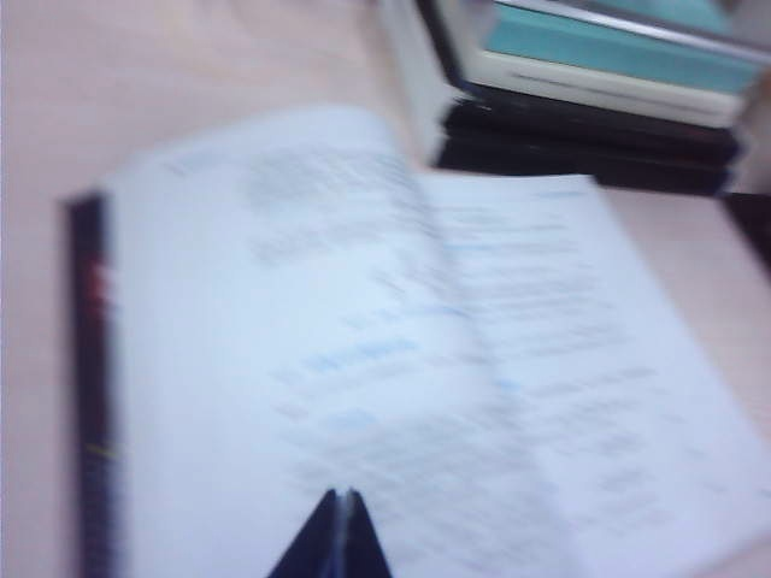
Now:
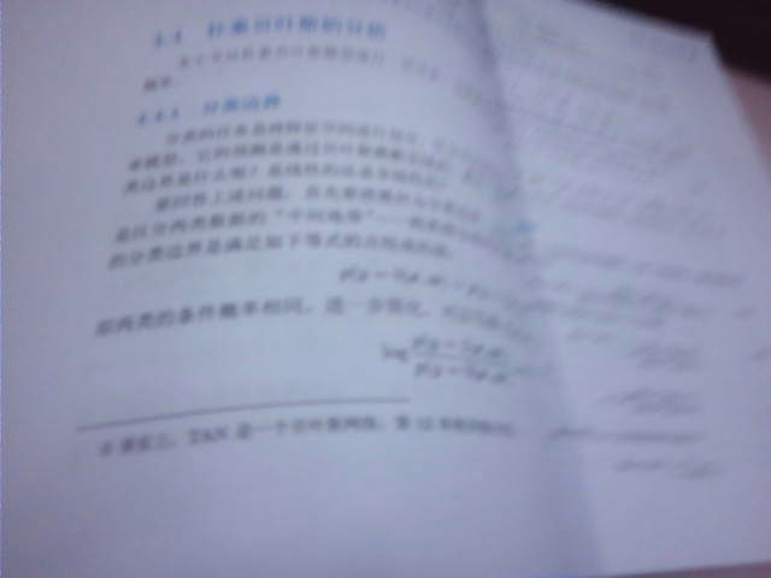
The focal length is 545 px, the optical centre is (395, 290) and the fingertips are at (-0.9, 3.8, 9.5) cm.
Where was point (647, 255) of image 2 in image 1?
[588, 373]
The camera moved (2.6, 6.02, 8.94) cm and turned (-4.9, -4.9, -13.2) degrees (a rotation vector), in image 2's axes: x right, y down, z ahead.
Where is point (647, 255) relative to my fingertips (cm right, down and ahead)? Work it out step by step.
In image 1: (588, 373)
Lens distortion: small
Corrected for the turn = (588, 373) rotated by (4.9, 4.9, 13.2) degrees = (619, 376)
Disparity in y = 376 - 255 = 121 px
Pixels from centre = 376 - 290 = 86 px
Depth = (focal length * move down - pixels from centre * move ahead) / disparity = (545 * 6.02 - 86 * 8.94) / 121 = (3280.9 - 768.84) / 121 = 2512.06 / 121 = 20.8 cm
Right of the camera = (x - centre x) * depth / focal length = (647 - 395) * 20.8 / 545 = 9.6 cm
Down from the camera = (y - centre y) * depth / focal length = (255 - 290) * 20.8 / 545 = -1.3 cm
From the fingertips = (right, down, depth) - fingertips = (9.6, -1.3, 20.8) - (-0.9, 3.8, 9.5) = (10.5, -5.1, 11.3) cm
Between the fingers? no
